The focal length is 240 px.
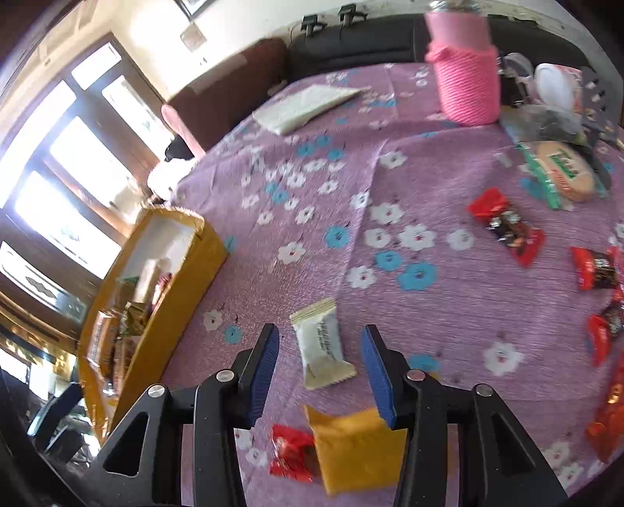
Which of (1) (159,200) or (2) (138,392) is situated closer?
(2) (138,392)

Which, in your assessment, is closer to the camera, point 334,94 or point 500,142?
point 500,142

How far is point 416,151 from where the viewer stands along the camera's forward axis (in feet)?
0.666

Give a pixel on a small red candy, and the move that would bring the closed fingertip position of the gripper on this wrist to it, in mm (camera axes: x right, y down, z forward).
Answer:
(289, 452), offset (-19, 76, -14)

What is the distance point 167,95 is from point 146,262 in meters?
3.362

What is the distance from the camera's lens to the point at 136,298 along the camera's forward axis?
265 mm

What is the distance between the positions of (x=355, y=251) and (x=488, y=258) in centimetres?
10.2

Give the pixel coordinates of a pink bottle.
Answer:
(464, 78)

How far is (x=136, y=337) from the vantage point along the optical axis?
23.6 centimetres

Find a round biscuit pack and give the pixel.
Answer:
(562, 171)

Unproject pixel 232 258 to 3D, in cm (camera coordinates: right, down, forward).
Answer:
(-9.0, -1.0, 23.9)

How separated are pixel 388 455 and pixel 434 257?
131mm

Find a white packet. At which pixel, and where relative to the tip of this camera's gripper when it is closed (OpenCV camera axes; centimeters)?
(322, 343), offset (0.1, 1.4, 2.7)

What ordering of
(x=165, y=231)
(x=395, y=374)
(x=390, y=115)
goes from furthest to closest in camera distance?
(x=165, y=231) > (x=390, y=115) > (x=395, y=374)

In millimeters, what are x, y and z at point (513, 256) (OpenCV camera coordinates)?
(143, -9, 133)

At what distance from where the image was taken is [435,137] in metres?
0.202

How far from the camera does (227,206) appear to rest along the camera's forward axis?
0.965 feet

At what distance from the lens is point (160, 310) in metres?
0.185

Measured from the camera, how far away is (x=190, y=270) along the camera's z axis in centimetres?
20.5

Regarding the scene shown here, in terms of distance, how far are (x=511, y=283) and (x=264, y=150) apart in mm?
311

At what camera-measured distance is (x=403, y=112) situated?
0.861 ft
